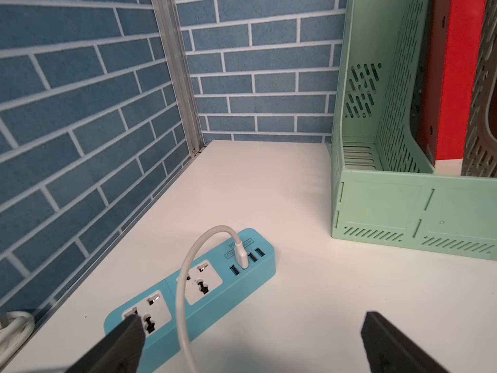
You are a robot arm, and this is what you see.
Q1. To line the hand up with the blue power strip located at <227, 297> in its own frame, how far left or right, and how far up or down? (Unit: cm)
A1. Move the gripper 2 centimetres left and 9 centimetres down.

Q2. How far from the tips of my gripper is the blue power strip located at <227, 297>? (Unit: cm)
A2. That's about 12 centimetres.

